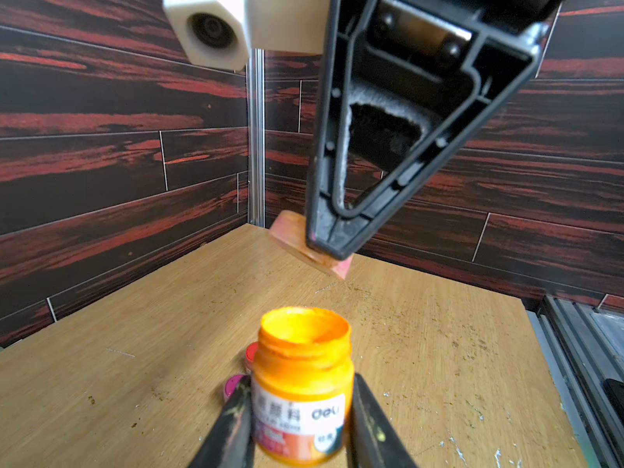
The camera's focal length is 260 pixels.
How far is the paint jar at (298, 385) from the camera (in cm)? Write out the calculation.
True size ~ 2.9 cm
Opposite edges: (251, 384), (352, 388)
Size in the image = sqrt((352 - 251)**2 + (388 - 384)**2) = 101 px
Depth = focal length * true size / size in the image = 260 * 2.9 / 101 = 7.5 cm
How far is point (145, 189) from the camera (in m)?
0.49
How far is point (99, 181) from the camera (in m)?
0.42
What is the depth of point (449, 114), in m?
0.09
